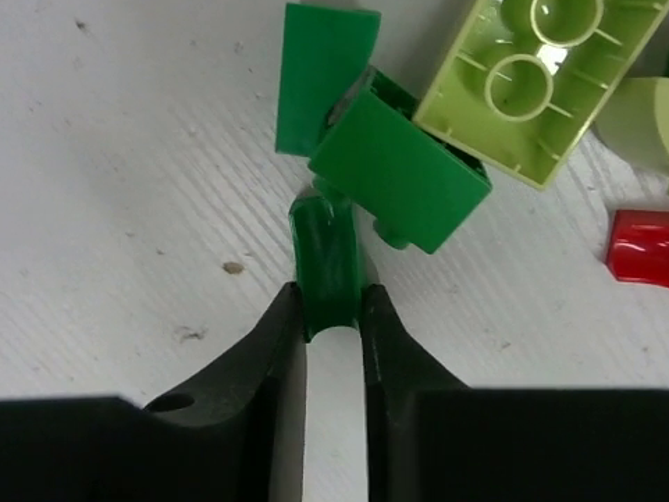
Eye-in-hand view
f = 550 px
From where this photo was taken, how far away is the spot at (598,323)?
From the lens, the spot at (598,323) is about 15.0 centimetres away.
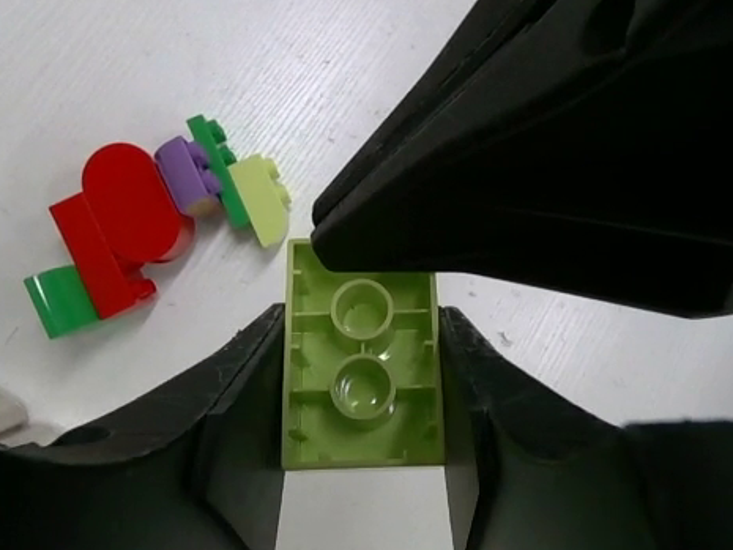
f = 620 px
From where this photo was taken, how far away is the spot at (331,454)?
From the lens, the spot at (331,454) is about 12.7 centimetres away.
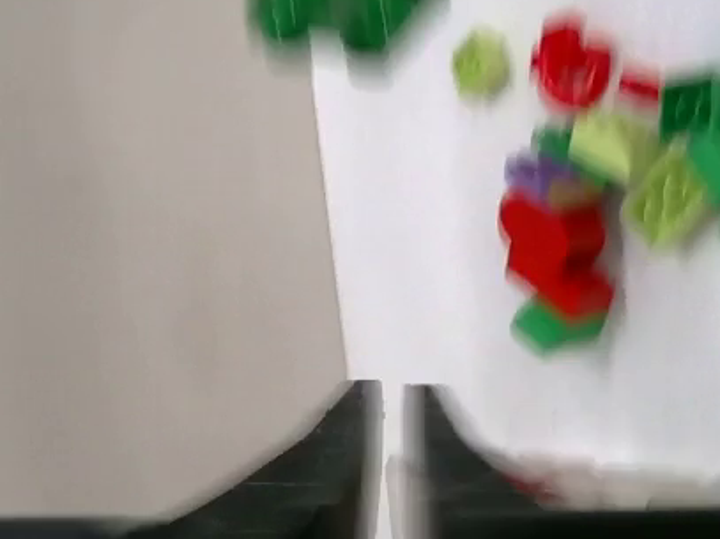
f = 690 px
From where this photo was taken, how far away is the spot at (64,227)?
From the lens, the spot at (64,227) is about 57.6 centimetres away.
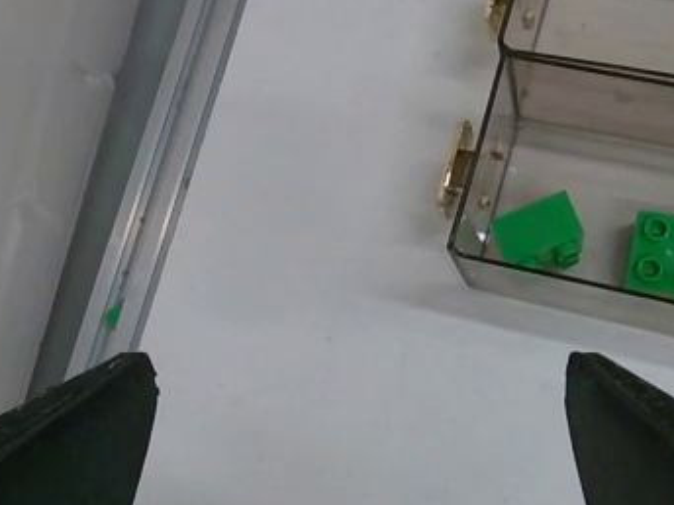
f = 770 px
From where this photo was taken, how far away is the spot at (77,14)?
From the lens, the spot at (77,14) is about 42.4 centimetres away.
